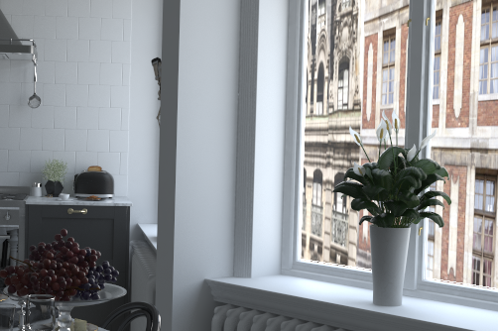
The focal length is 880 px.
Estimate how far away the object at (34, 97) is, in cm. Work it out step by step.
Endpoints: (35, 64), (35, 108)
Actual size ~ 32.3 cm
Size in pixels = 108 - 64 = 44 px
Distance from the camera = focal length * actual size / size in pixels = 880 * 32.3 / 44 = 646.0 cm
